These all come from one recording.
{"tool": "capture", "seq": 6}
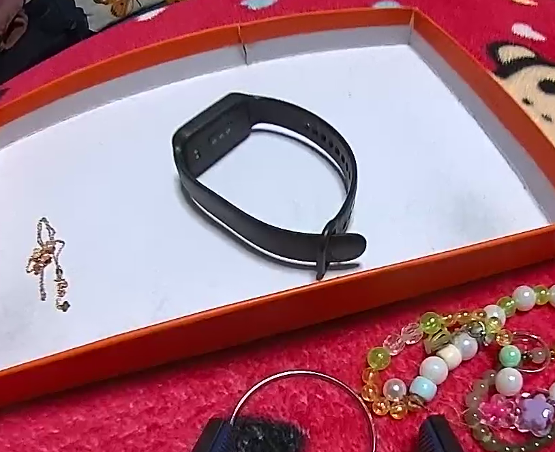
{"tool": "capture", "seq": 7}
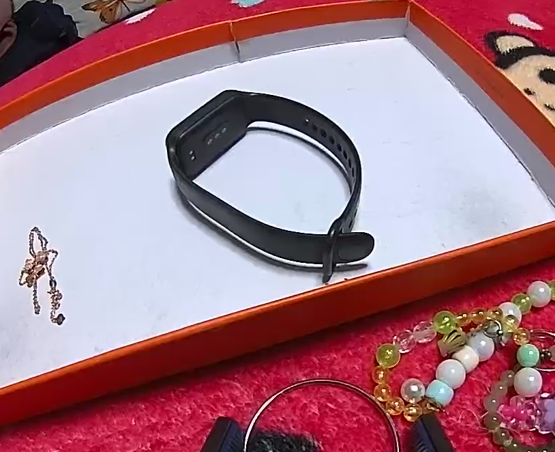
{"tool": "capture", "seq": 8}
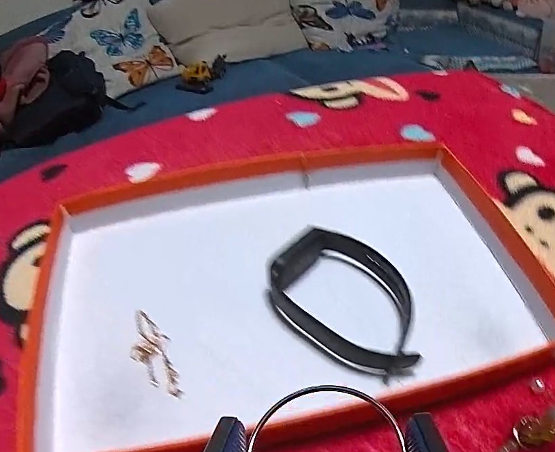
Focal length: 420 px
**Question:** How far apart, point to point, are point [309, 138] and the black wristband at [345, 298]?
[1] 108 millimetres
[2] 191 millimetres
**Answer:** 2

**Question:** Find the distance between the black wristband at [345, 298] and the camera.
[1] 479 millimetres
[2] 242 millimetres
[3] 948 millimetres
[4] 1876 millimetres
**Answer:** 2

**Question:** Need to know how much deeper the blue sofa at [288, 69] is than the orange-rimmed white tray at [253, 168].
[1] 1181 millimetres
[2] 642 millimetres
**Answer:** 1

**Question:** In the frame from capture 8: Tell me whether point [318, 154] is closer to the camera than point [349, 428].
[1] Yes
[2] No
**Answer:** 2

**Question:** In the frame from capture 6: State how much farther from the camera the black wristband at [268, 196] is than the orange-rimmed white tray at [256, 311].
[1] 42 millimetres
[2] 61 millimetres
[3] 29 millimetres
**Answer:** 2

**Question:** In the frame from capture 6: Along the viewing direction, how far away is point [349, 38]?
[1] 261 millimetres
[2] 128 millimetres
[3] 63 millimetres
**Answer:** 1

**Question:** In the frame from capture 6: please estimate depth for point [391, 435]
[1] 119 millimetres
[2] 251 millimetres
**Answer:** 1

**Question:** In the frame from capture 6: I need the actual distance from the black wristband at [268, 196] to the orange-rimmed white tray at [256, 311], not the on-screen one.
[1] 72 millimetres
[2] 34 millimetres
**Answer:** 1

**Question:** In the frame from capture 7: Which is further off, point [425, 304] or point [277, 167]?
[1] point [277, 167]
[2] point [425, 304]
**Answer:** 1

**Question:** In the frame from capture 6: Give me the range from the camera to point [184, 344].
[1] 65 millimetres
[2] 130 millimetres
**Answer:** 2

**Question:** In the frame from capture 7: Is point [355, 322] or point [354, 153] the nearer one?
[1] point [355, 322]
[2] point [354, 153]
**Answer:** 1

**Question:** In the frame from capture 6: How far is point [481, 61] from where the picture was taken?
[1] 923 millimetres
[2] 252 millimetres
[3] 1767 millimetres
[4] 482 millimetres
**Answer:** 2

